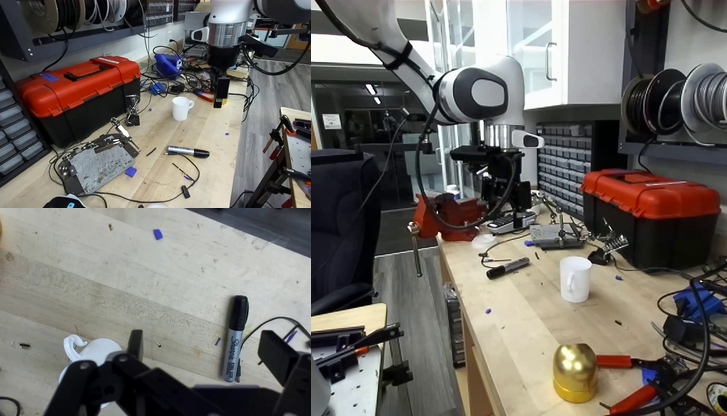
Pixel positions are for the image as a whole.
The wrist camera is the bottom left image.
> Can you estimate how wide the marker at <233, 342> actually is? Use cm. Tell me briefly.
It's about 2.1 centimeters across.
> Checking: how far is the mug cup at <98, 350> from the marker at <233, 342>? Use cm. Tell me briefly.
approx 19.8 centimeters
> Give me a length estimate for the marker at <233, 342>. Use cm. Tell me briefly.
I'd say 14.0 centimeters.
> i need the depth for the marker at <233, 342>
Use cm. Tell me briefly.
32.7 centimeters, roughly.
